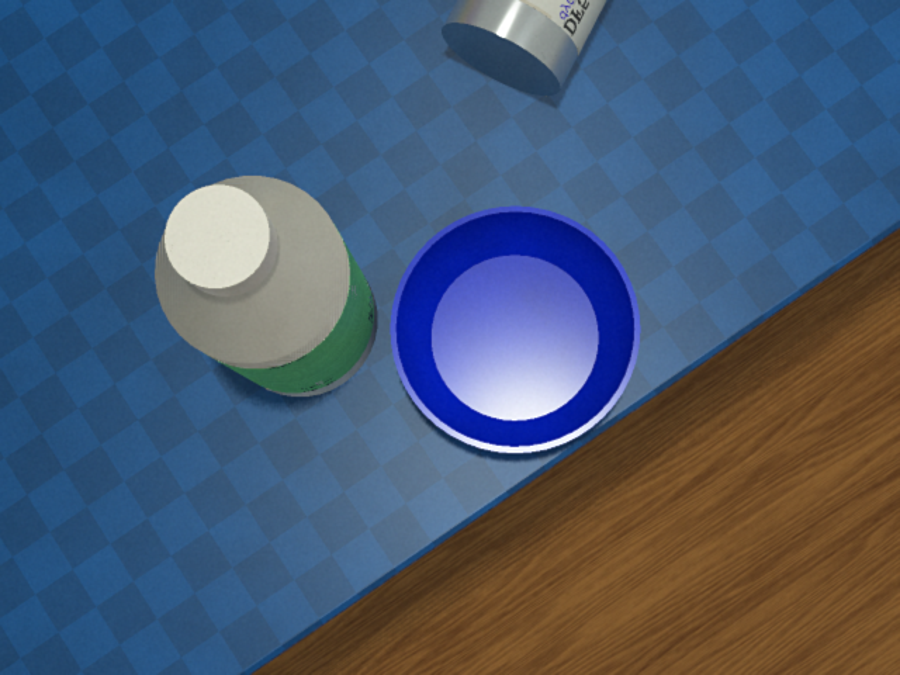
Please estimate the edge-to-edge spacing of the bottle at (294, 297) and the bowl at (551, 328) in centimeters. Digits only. 0.8
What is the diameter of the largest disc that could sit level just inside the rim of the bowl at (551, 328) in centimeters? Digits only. 8.8
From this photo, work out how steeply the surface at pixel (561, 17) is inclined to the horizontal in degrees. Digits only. 40
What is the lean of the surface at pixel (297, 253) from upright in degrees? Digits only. 30
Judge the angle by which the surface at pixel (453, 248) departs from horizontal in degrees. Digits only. 62
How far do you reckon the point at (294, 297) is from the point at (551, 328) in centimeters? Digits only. 13.9
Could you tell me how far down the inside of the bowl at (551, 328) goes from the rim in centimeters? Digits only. 2.3
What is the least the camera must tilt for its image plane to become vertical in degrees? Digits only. 81
